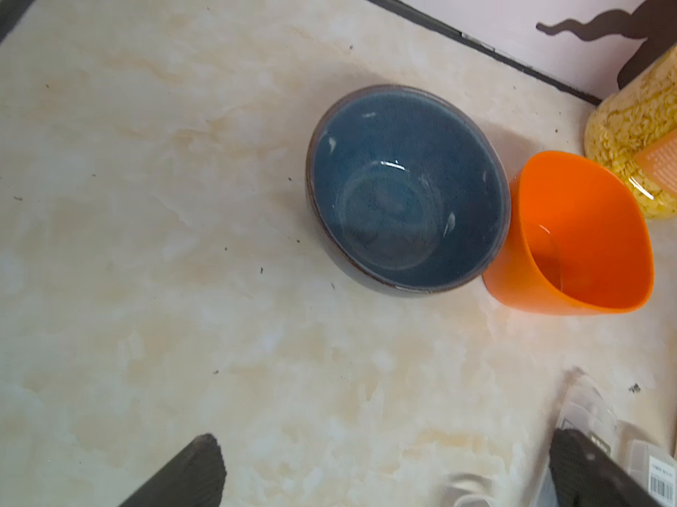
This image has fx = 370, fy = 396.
the blue bowl near <410, 201> distance from fingertips (cm):
22.0
